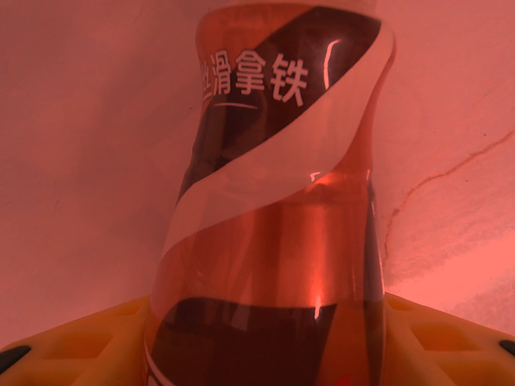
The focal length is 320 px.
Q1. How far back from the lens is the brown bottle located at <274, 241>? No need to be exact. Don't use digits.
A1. two inches

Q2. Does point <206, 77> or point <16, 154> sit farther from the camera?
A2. point <16, 154>

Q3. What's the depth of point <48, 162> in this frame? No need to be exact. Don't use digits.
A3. four inches

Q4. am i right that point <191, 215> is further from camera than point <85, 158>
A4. no

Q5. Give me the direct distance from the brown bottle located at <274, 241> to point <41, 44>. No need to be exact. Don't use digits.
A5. four inches

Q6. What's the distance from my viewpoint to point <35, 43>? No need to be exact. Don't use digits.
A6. four inches

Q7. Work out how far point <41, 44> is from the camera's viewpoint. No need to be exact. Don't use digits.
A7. four inches

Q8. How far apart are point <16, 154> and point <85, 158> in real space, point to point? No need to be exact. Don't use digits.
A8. one inch

